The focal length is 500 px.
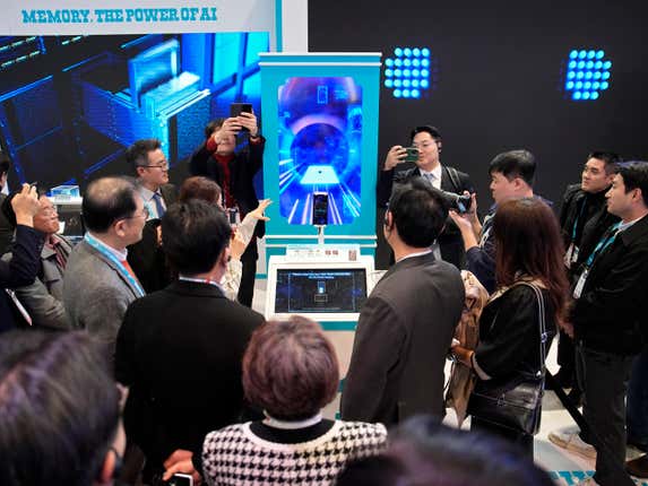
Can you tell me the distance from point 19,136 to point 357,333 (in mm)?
4935

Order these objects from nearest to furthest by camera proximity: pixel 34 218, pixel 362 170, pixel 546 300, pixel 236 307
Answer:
pixel 236 307, pixel 546 300, pixel 34 218, pixel 362 170

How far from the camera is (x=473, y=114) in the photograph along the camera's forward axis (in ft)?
15.8

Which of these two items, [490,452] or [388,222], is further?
[388,222]

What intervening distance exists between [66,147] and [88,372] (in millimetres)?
5106

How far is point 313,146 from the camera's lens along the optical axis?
3.48m

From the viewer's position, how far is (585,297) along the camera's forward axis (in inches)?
100

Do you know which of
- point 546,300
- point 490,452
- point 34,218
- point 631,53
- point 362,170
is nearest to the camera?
point 490,452

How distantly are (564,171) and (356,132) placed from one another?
2633mm

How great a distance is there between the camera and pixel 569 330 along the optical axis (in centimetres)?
263

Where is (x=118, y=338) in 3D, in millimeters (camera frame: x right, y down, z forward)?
(-673, 313, 1636)

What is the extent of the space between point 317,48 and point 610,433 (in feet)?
12.6

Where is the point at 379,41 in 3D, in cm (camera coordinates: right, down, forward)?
(51, -187, 463)

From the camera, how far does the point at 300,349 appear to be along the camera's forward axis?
1.22m

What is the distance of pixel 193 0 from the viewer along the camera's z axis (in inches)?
188

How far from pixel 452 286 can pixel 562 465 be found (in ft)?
5.77

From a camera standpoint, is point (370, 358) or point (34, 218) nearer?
point (370, 358)

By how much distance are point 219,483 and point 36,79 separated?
16.9 ft

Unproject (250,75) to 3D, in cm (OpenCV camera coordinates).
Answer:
(-73, -168, 499)

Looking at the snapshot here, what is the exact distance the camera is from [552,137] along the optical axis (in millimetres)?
4856

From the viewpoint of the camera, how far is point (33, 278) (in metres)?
2.19

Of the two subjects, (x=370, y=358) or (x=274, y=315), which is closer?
(x=370, y=358)

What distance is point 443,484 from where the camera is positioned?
0.57 meters
